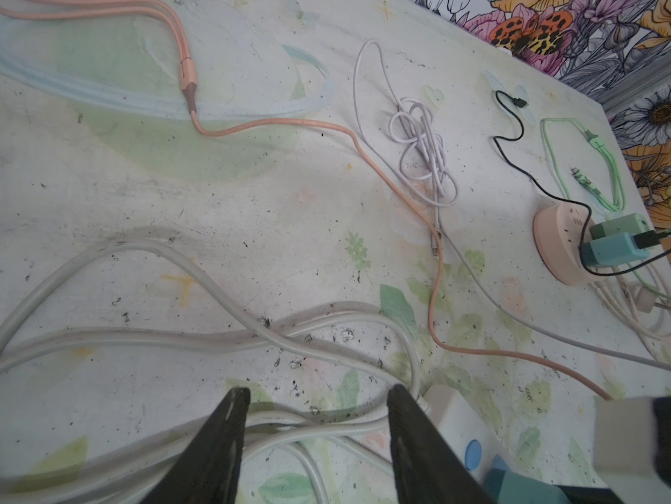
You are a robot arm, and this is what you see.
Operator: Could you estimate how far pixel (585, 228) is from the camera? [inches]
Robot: about 14.1 inches
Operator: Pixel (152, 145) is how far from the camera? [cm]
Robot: about 20.3 centimeters
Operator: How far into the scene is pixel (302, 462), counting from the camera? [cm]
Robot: about 18.8 centimeters
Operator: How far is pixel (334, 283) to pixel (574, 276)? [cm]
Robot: about 32.0 centimeters
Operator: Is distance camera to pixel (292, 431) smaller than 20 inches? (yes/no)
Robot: yes
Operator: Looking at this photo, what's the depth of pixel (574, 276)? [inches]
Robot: about 14.4 inches
